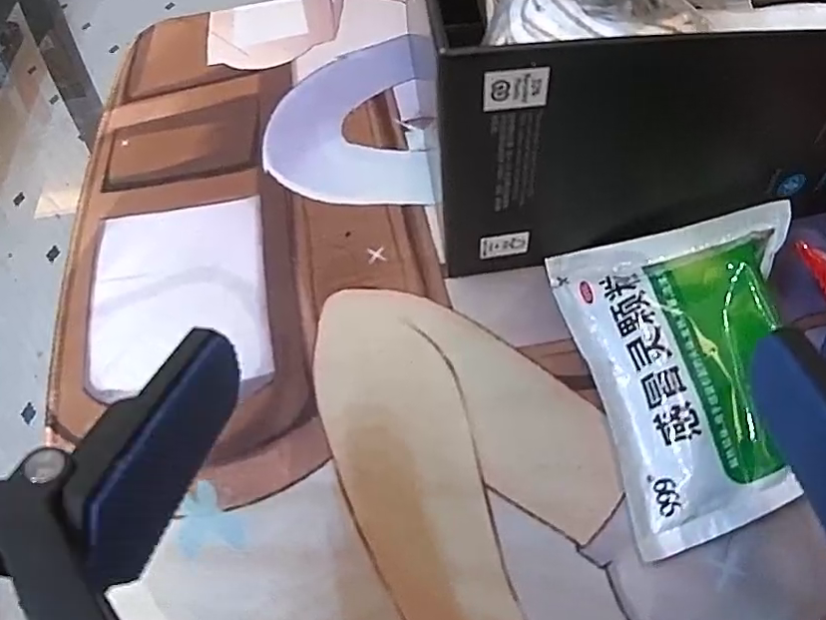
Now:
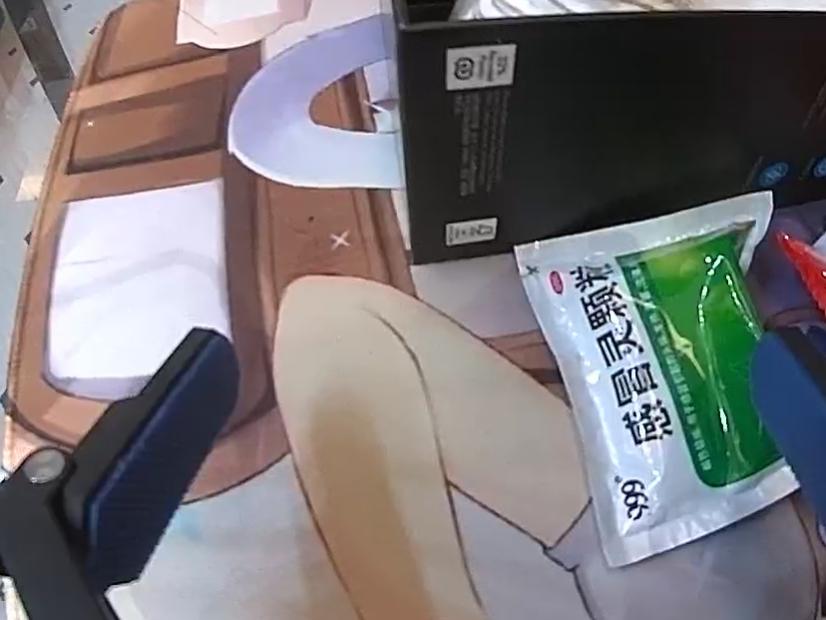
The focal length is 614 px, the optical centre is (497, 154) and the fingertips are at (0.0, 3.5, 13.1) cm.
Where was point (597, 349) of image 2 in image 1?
[627, 355]
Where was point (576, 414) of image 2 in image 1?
[608, 417]
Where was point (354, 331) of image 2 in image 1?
[393, 343]
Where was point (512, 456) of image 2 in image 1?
[546, 459]
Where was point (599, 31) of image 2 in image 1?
[626, 53]
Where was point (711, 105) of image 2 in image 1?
[731, 120]
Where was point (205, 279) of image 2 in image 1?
[243, 293]
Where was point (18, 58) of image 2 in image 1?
[38, 77]
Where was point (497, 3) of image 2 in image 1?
[528, 27]
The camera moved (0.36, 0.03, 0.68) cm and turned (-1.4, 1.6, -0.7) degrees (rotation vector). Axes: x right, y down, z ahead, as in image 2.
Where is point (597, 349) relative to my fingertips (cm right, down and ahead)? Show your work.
Match in image 1: (627, 355)
Lens distortion: too large to triangulate
Estimated depth ≈ 13.9 cm
Right of the camera ≈ 2.4 cm
Down from the camera ≈ 4.6 cm
From the fingertips = (right, down, depth) − fingertips = (2.4, 4.6, 13.9) − (0.0, 3.5, 13.1) = (2.4, 1.1, 0.8) cm
Between the fingers? maybe
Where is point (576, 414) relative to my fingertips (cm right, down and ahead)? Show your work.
Match in image 1: (608, 417)
Lens distortion: too large to triangulate
Estimated depth ≈ 13.3 cm
Right of the camera ≈ 1.8 cm
Down from the camera ≈ 6.0 cm
From the fingertips = (right, down, depth) − fingertips = (1.8, 6.0, 13.3) − (0.0, 3.5, 13.1) = (1.8, 2.5, 0.2) cm
Between the fingers? no
